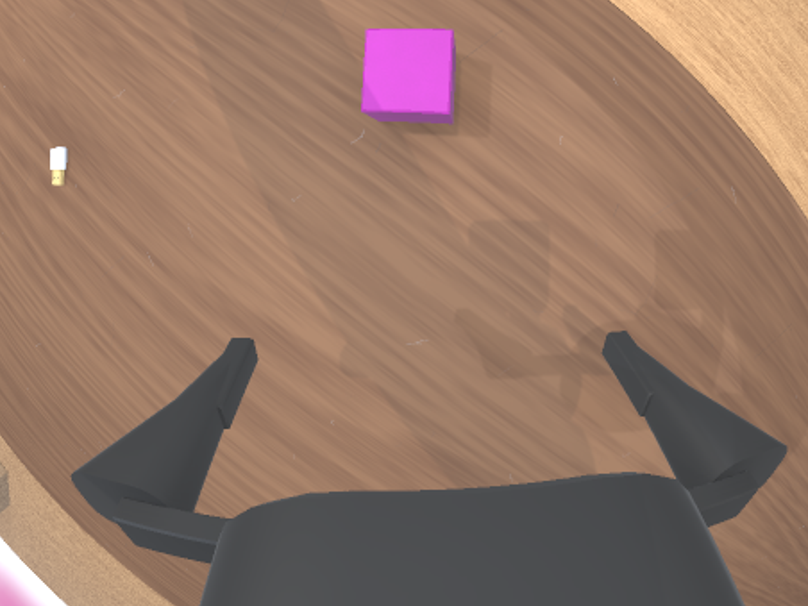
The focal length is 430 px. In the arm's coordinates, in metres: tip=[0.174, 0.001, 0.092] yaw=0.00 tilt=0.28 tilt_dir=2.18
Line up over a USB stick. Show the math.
USB stick: pixel (58, 165)
Where the gripper would land: (452, 264)
Offset right in the picture ≈ -0.299 m
Offset up in the picture ≈ 0.073 m
Picture right, in the arm's axes = (cos(yaw), sin(yaw)) = (cos(0.00), sin(0.00)) = (1.000, 0.000)
Picture up, in the arm's axes = (-sin(yaw), cos(yaw)) = (0.000, 1.000)
Move = offset right * picture right + offset up * picture up = -0.299 * (1.000, 0.000) + 0.073 * (0.000, 1.000) = (-0.299, 0.073) m
New position = tip + move = (0.174, 0.001) + (-0.299, 0.073) = (-0.125, 0.074) m
Length of the move = sqrt((-0.299)^2 + 0.073^2) = 0.308 m
Already lined up (within 0.02 m)? 0.308 >= 0.02, so no
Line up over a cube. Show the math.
Cube: pixel (410, 75)
Where the gripper would land: (452, 264)
Offset right in the picture ≈ -0.017 m
Offset up in the picture ≈ 0.093 m
Picture right, in the arm's axes = (cos(yaw), sin(yaw)) = (cos(0.00), sin(0.00)) = (1.000, 0.000)
Picture up, in the arm's axes = (-sin(yaw), cos(yaw)) = (0.000, 1.000)
Move = offset right * picture right + offset up * picture up = -0.017 * (1.000, 0.000) + 0.093 * (0.000, 1.000) = (-0.017, 0.093) m
New position = tip + move = (0.174, 0.001) + (-0.017, 0.093) = (0.157, 0.094) m
Length of the move = sqrt((-0.017)^2 + 0.093^2) = 0.095 m
Already lined up (within 0.02 m)? 0.095 >= 0.02, so no
